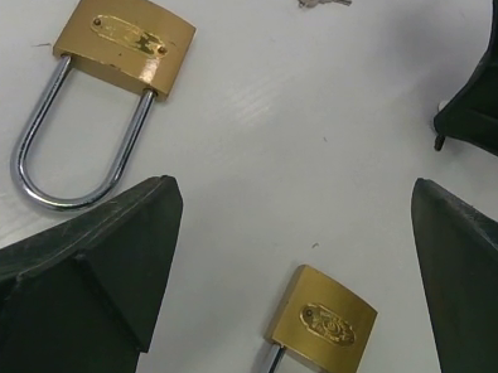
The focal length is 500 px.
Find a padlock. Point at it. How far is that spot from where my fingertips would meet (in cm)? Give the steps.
Where the fingertips would meet: pixel (294, 185), depth ≈ 15.0 cm
Padlock: pixel (122, 39), depth ≈ 24.0 cm
Forward = object depth - fingertip depth = 24.0 - 15.0 = 9.0 cm
Right of the fingertips ≈ -8.6 cm
Down from the fingertips ≈ -6.1 cm
Total distance = √(forward² + right² + down²) = √(9.0² + (-8.6)² + (-6.1)²) = 13.9 cm
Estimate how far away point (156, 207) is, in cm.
12.7
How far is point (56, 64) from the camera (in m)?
0.236
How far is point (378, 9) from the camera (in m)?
0.357
